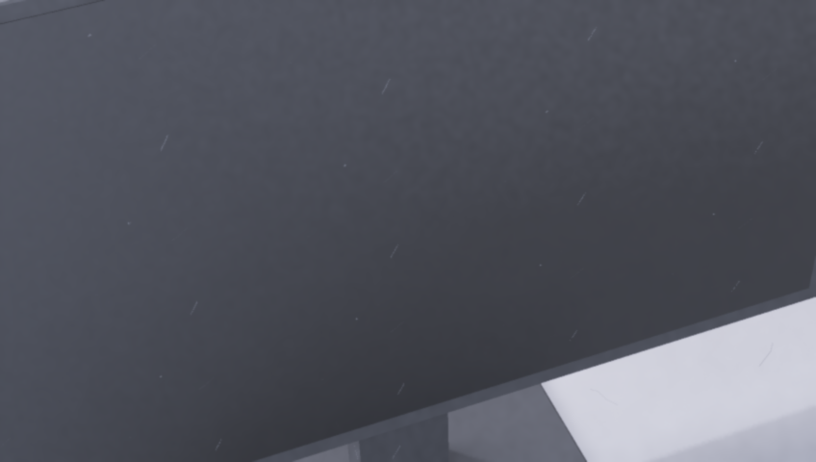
Point (x=561, y=341) has a depth from the camera of 34.2 inches.
From the camera's viewpoint, the farther of point (x=687, y=366) and point (x=267, y=21) is point (x=687, y=366).
The camera depth at point (x=524, y=394) is 38.4 inches.
From where the picture was taken, point (x=606, y=366) is about 39.5 inches away.
The distance between the lens and point (x=414, y=143) is 28.8 inches.
